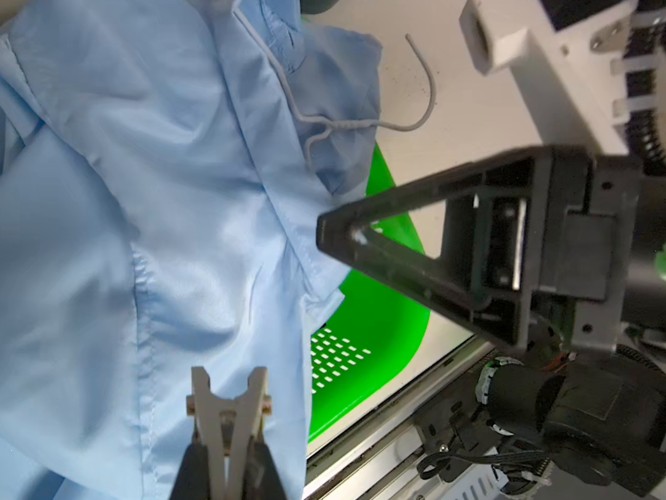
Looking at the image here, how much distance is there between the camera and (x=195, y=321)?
180mm

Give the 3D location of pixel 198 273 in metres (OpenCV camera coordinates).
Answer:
(-0.062, 0.010, 0.180)

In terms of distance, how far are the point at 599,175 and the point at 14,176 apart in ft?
0.738

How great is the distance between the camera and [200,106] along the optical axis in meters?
0.199

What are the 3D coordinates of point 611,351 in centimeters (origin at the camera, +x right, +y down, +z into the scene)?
(8.6, 3.0, 16.3)

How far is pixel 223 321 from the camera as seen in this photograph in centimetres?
18.7

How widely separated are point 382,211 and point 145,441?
131 mm

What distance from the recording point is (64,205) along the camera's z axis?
0.534 ft

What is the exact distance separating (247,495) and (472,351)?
441 mm

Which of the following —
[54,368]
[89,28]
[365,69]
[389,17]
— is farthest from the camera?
[389,17]

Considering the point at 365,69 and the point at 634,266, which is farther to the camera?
the point at 365,69

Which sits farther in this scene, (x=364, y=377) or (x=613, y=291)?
(x=364, y=377)

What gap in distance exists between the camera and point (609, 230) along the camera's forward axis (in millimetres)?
158

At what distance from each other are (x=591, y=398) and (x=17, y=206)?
40.6 centimetres

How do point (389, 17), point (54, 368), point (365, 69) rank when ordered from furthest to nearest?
point (389, 17) > point (365, 69) > point (54, 368)

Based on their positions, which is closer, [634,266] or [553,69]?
[634,266]

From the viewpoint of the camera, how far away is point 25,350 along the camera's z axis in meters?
0.141

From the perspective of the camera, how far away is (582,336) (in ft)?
0.531

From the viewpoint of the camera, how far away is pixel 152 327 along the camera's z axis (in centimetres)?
16.8

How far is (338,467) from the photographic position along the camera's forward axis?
0.400 metres

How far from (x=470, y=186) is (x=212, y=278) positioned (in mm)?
110

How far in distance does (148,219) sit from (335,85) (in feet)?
0.512

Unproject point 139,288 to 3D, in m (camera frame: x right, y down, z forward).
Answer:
(-0.084, 0.016, 0.167)
